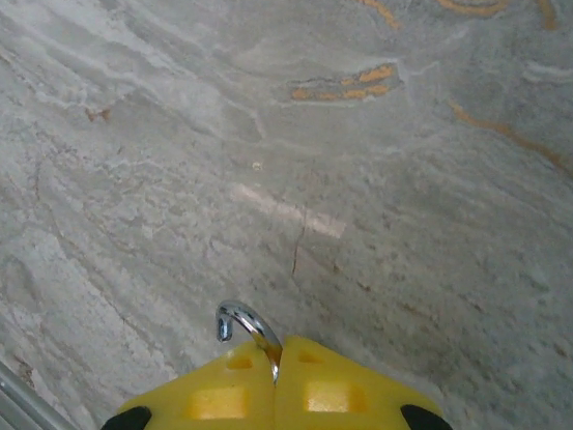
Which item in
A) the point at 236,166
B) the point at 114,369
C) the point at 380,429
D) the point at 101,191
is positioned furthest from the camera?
the point at 114,369

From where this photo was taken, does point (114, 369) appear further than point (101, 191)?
Yes

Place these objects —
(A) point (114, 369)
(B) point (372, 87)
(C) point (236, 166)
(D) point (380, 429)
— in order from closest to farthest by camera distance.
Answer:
(D) point (380, 429) → (B) point (372, 87) → (C) point (236, 166) → (A) point (114, 369)

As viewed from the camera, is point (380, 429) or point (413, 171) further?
point (413, 171)

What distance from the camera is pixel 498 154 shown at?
0.07 metres

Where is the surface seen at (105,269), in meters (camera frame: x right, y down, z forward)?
(-0.067, 0.020, 0.147)

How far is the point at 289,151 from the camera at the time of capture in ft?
0.31

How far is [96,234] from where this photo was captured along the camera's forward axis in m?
0.14

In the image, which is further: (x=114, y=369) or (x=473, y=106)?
(x=114, y=369)

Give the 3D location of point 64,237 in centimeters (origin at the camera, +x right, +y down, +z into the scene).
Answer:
(-8.7, 0.9, 15.4)

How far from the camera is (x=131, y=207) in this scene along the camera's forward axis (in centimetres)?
13.0

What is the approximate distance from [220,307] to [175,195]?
0.115 feet

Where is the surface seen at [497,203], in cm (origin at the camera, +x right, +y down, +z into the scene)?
(4.0, -0.2, 7.8)

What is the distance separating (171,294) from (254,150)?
0.06 m

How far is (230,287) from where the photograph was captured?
11.9 centimetres

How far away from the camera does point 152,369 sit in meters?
0.15

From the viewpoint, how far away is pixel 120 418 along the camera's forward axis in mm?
61

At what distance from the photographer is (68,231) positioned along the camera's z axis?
15.2 cm

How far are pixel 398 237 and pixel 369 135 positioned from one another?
23 mm

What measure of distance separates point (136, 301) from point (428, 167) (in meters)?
0.11

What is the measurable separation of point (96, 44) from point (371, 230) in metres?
0.10

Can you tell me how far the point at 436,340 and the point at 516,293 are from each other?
0.067 ft

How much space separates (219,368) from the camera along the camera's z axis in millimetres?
77
